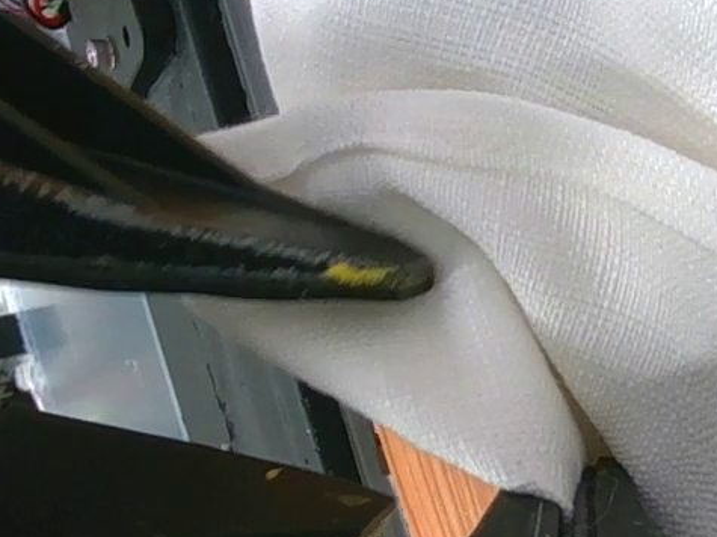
**Of point (166, 418) and point (147, 522), which is a longer way from the camera?**
point (166, 418)

**What's the depth of point (675, 486) in this frame? (in metres) Just the number.**
0.122

**what is distance of point (603, 46) to the camera
(in metres) Just the number.**
0.126

**depth of point (9, 524)
(in metres) Just the number.**
0.136

**Find the distance between point (497, 364) and the camera. (in metres) Just the number.**
0.138

**So how far away from us is point (556, 172) in this picture? (in metres) Just the number.**
0.130

**Any idea how far point (166, 418) is from point (9, 524)? (in metres) Just the number.**
0.273

